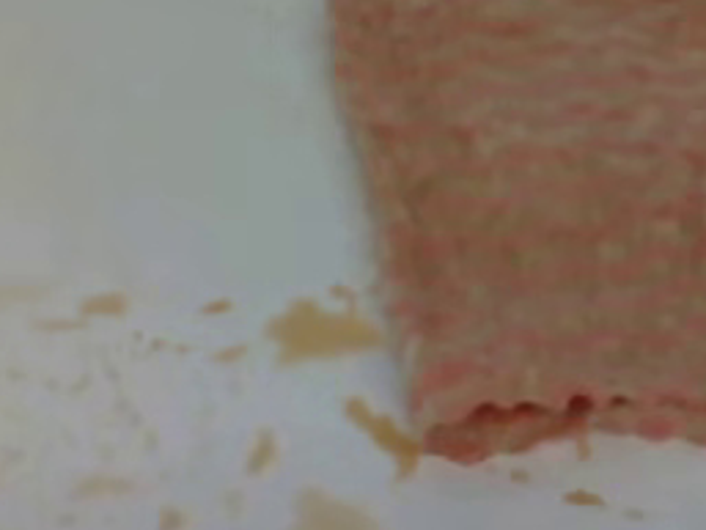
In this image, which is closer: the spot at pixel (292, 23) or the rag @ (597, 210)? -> The rag @ (597, 210) is in front.
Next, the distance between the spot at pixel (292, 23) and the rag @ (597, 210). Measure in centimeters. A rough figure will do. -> I'd say 12 cm.
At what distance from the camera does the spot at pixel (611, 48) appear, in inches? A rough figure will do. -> Around 18 in.
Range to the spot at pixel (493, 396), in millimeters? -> 341 mm or so.
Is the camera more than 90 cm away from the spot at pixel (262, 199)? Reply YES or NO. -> NO
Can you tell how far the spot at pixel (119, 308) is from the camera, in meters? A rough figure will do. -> Approximately 0.38 m.
